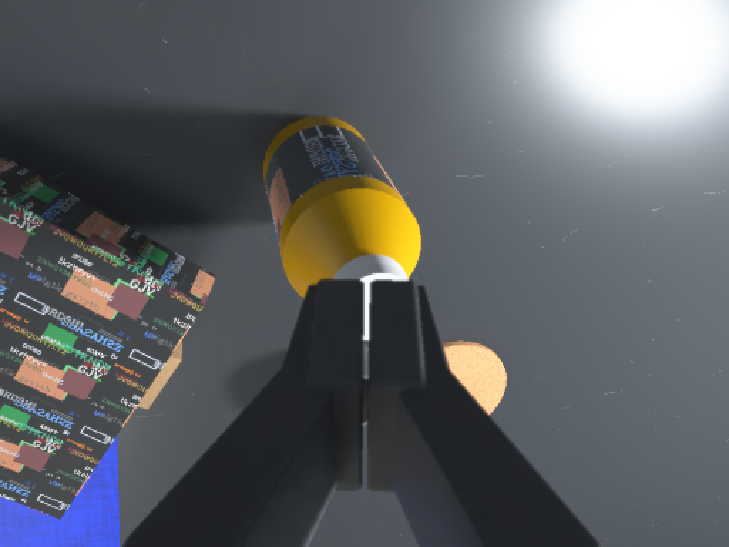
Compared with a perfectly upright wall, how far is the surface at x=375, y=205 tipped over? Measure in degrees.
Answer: 33
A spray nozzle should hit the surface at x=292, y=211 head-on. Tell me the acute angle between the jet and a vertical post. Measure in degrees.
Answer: 89
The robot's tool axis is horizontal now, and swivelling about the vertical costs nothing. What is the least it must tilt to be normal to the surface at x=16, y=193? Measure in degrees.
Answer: 0
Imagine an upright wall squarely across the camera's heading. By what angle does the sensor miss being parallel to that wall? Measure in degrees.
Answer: 54
